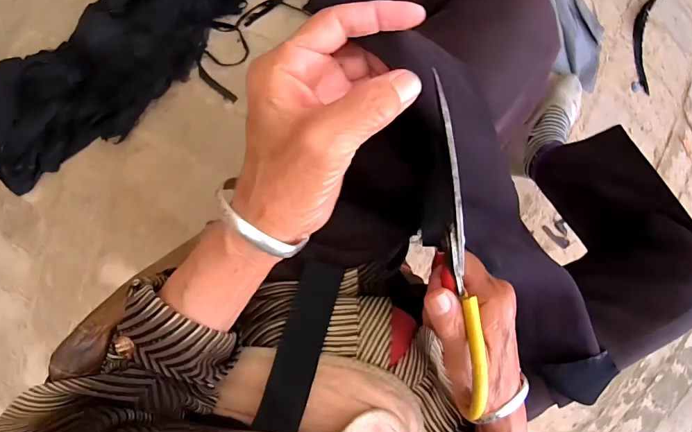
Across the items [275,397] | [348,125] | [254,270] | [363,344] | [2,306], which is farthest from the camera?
[2,306]

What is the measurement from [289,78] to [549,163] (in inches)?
21.76

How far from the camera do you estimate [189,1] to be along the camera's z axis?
0.621 metres

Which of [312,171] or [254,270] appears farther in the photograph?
[254,270]

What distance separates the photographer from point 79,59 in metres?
0.603

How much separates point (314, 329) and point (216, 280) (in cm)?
11.0

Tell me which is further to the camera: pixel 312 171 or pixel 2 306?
pixel 2 306

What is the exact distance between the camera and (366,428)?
0.274m

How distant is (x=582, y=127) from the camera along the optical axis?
73.7 centimetres

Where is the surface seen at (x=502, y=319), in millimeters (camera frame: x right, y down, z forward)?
(103, 65, 258)

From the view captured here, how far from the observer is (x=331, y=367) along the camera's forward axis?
0.981 feet

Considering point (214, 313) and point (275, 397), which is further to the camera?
point (275, 397)

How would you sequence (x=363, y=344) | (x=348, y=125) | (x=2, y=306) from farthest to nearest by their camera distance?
(x=2, y=306) > (x=363, y=344) > (x=348, y=125)

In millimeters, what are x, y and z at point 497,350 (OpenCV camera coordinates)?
(101, 85, 257)

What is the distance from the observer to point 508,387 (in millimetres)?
261

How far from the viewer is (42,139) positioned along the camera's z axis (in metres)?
0.644

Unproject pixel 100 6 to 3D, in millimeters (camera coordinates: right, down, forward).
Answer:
(-419, -389, 603)

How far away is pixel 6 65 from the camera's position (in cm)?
61.0

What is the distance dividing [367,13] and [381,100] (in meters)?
0.048

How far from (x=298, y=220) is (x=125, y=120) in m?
0.606

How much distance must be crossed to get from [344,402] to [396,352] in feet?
0.183

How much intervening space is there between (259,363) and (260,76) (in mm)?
217

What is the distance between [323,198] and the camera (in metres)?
0.201
